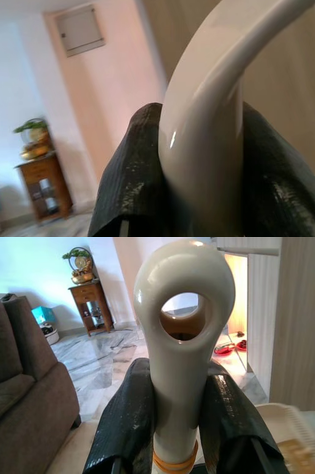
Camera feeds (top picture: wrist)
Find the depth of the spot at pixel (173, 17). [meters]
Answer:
About 0.693 m.
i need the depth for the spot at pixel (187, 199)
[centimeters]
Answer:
About 6.0 cm.
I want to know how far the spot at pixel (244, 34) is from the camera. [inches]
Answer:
About 2.7 in.
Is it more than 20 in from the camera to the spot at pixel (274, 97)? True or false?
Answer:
True.
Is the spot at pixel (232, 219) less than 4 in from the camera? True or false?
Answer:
True.
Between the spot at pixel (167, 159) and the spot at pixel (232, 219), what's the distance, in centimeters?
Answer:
About 2.3 cm.
